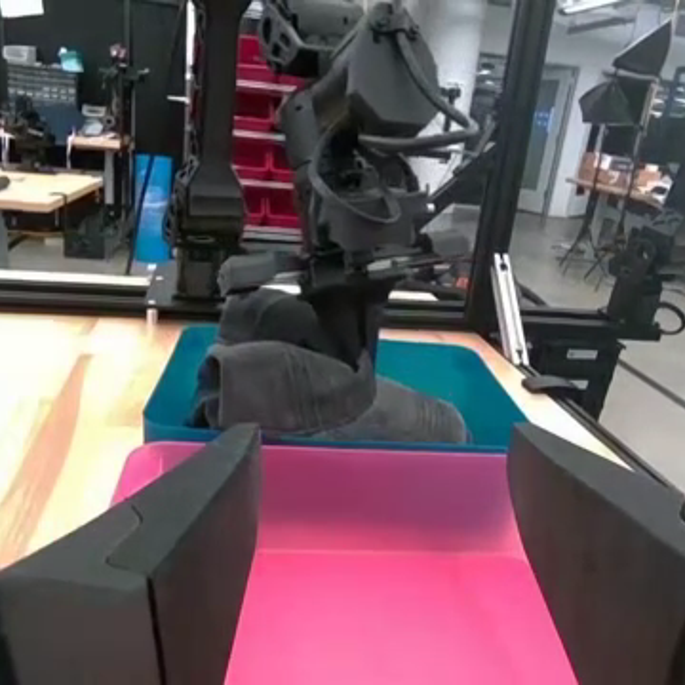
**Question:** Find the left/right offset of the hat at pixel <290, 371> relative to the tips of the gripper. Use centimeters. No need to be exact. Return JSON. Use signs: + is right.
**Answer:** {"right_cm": -4}

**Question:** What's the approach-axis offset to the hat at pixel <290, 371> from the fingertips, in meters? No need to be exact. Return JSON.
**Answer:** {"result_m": 0.25}

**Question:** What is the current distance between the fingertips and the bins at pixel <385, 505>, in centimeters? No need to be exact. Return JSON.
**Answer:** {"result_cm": 28}

